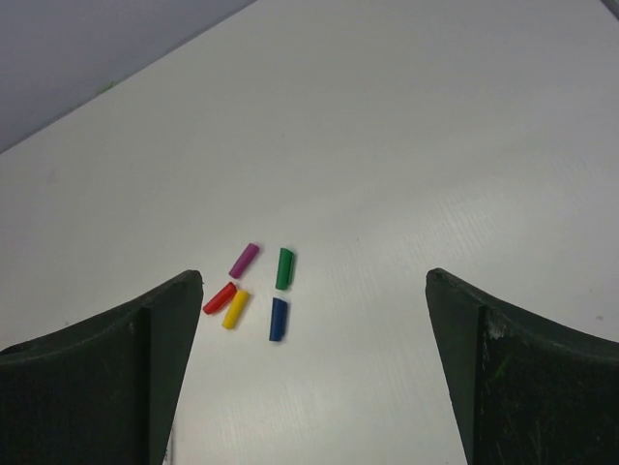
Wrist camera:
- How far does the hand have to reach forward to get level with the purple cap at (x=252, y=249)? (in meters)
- Roughly 0.160 m
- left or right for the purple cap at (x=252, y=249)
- Left
